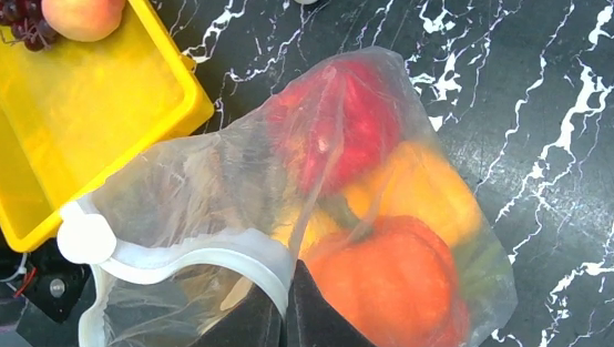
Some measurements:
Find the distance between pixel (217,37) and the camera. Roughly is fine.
0.47 m
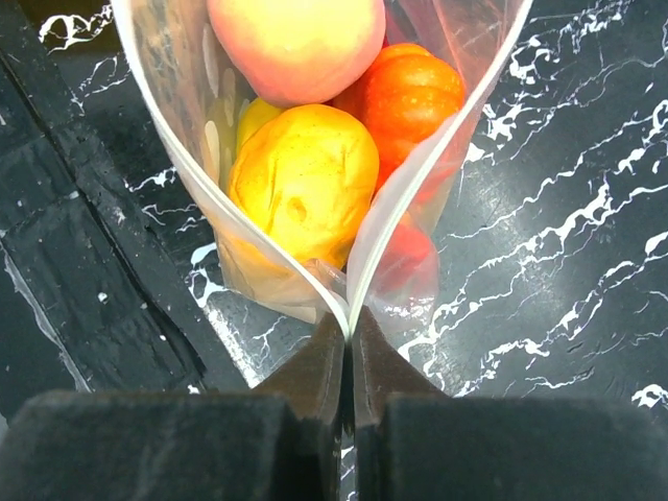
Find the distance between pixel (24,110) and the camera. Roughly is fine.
0.34 m
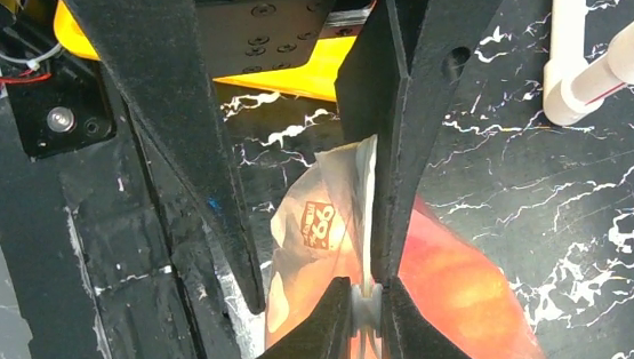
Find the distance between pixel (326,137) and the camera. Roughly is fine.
0.40 m
